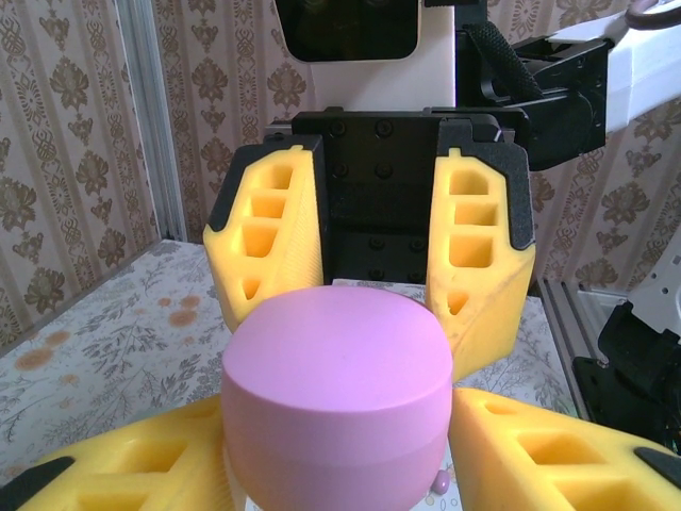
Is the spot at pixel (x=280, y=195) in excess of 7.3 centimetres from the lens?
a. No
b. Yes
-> b.
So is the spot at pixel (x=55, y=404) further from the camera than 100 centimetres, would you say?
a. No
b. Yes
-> a.
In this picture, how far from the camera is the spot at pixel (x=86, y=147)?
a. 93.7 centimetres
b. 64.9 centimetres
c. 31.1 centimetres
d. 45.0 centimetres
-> b.
